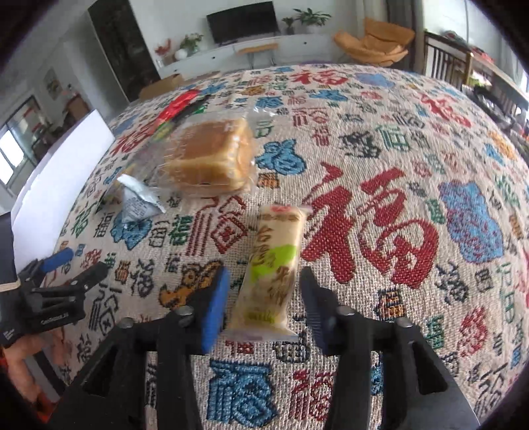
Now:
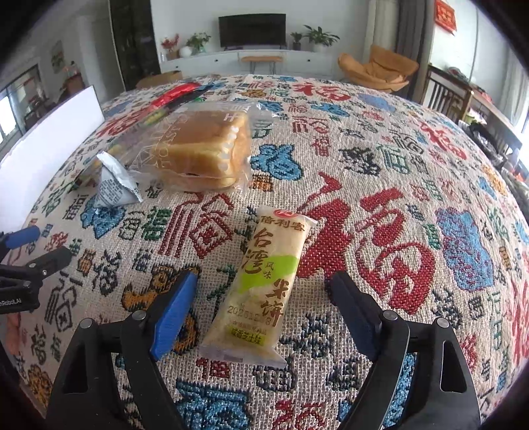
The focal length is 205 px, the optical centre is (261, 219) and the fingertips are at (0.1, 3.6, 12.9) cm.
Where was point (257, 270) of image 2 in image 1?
[262, 261]
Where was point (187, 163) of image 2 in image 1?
[199, 175]
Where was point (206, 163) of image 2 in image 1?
[215, 172]
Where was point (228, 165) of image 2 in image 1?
[235, 172]
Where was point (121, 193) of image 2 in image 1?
[145, 208]
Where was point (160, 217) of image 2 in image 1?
[184, 223]
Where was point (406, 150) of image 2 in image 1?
[406, 127]
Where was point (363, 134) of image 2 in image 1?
[362, 116]
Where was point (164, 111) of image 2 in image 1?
[171, 126]
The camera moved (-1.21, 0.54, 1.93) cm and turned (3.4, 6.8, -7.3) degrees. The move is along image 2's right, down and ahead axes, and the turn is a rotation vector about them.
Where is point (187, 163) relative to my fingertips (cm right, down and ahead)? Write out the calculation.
In image 1: (199, 175)
Lens distortion: too large to triangulate
Depth by eye ~ 13.7 cm
Right of the camera ~ -5.4 cm
Down from the camera ~ -4.0 cm
Offset = (right, down, depth) - fingertips = (-5.4, -4.0, 13.7) - (0.1, 3.6, 12.9) = (-5.5, -7.6, 0.8) cm
Between the fingers? no
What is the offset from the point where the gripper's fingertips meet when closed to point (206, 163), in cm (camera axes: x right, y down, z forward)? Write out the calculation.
In image 1: (215, 172)
Lens distortion: too large to triangulate
Depth by eye ~ 13.6 cm
Right of the camera ~ -3.8 cm
Down from the camera ~ -3.9 cm
Offset = (right, down, depth) - fingertips = (-3.8, -3.9, 13.6) - (0.1, 3.6, 12.9) = (-3.9, -7.5, 0.7) cm
Between the fingers? no
